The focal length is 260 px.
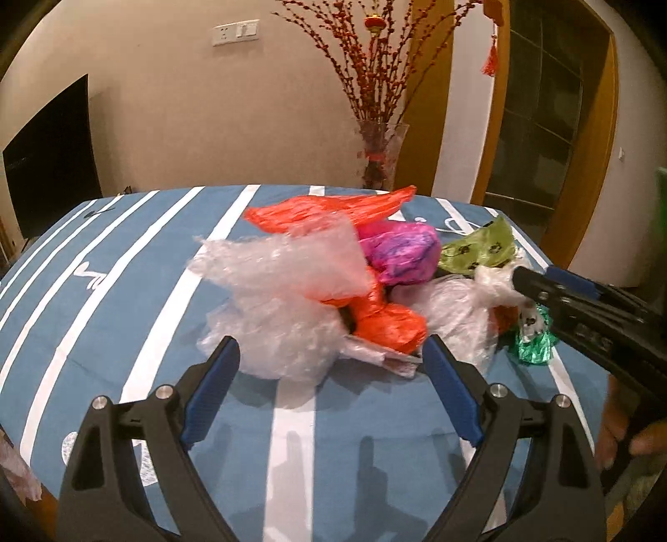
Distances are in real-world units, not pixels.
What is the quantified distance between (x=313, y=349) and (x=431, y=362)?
0.251 feet

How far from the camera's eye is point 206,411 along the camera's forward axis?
0.231 ft

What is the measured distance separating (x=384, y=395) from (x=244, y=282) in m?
0.128

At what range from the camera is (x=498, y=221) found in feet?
0.765

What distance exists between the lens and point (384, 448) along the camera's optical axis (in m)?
0.139

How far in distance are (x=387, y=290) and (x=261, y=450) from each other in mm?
178

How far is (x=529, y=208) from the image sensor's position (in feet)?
4.192

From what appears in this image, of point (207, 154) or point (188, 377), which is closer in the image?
point (188, 377)

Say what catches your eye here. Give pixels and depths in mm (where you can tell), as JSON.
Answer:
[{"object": "blue striped table", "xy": [125, 267], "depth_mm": 266}, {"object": "clear bag", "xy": [284, 309]}]

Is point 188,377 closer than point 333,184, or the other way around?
point 188,377

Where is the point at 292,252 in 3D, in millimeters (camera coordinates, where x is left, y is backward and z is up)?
(22, -143, 11)

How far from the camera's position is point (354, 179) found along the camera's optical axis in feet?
3.059

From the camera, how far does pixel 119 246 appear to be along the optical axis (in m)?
0.305

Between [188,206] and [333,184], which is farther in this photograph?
[333,184]

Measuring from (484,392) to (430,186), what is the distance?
0.990 metres

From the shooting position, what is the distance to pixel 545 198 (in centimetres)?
122.2

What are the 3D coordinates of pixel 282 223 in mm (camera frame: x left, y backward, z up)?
(49, -249, 49)

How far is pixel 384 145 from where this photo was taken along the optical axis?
1.738 feet
